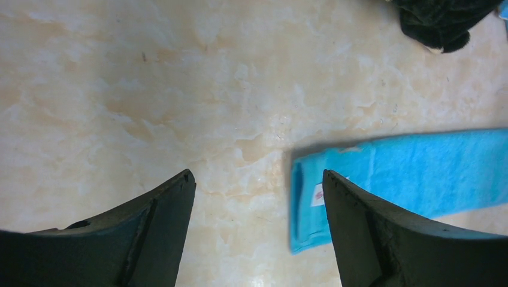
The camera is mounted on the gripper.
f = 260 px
How far forward along the approach axis does the royal-blue towel @ (438,173) sit relative to the gripper's fingertips (m)? Digits only.
0.116
How much further along its pointing direction must the tool tip go to reach the level of the small white label @ (316,198) (m)? Digits only.
0.065
Camera view: the small white label @ (316,198) left or right of the gripper?
right
Test item: indicate whether the royal-blue towel @ (438,173) is located left or right of the gripper.
right
